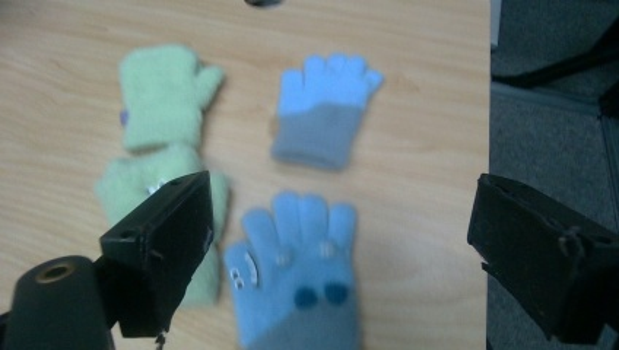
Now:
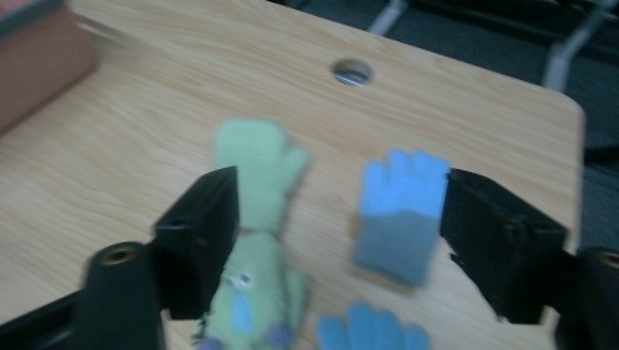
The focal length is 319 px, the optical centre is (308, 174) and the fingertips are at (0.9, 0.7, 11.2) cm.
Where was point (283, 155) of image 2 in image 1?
[195, 74]
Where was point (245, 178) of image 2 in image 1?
[155, 99]
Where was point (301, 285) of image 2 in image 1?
[224, 187]
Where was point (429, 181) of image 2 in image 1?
[347, 77]
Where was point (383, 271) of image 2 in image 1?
[306, 163]
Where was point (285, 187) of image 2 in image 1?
[199, 102]
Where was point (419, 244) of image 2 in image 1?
[339, 129]
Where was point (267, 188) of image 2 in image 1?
[180, 106]
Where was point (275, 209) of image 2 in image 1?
[190, 122]
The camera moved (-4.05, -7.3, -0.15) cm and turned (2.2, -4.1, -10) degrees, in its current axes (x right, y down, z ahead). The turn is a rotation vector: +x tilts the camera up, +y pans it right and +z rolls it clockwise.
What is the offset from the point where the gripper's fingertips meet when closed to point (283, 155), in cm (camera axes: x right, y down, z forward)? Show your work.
Match in image 1: (195, 74)
Lens distortion: small
Corrected for the turn = (195, 74) rotated by (-2.2, 4.1, 10) degrees = (238, 74)
Disparity in y = 74 - 155 = -81 px
Pixels from centre = 74 - 174 = -100 px
Depth = (focal length × move down - pixels from centre × move ahead) / disparity = (319 × (-7.3) - (-100) × (-0.15)) / (-81) = (-2328.7 - 15) / (-81) = -2343.7 / (-81) = 28.9 cm
Right of the camera = (x - centre x) × depth / focal length = (283 - 308) × 28.9 / 319 = -2.3 cm
Down from the camera = (y - centre y) × depth / focal length = (155 - 174) × 28.9 / 319 = -1.7 cm
From the fingertips = (right, down, depth) - fingertips = (-2.3, -1.7, 28.9) - (0.9, 0.7, 11.2) = (-3.2, -2.4, 17.7) cm
Would closing now pinch that exact spot? no
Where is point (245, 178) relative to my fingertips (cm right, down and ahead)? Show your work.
Match in image 1: (155, 99)
Lens distortion: small
Corrected for the turn = (155, 99) rotated by (-2.2, 4.1, 10) degrees = (197, 91)
Disparity in y = 91 - 178 = -87 px
Pixels from centre = 91 - 174 = -83 px
Depth = (focal length × move down - pixels from centre × move ahead) / disparity = (319 × (-7.3) - (-83) × (-0.15)) / (-87) = (-2328.7 - 12.45) / (-87) = -2341.15 / (-87) = 26.9 cm
Right of the camera = (x - centre x) × depth / focal length = (245 - 308) × 26.9 / 319 = -5.3 cm
Down from the camera = (y - centre y) × depth / focal length = (178 - 174) × 26.9 / 319 = 0.3 cm
From the fingertips = (right, down, depth) - fingertips = (-5.3, 0.3, 26.9) - (0.9, 0.7, 11.2) = (-6.2, -0.4, 15.7) cm
Would closing now pinch that exact spot? no
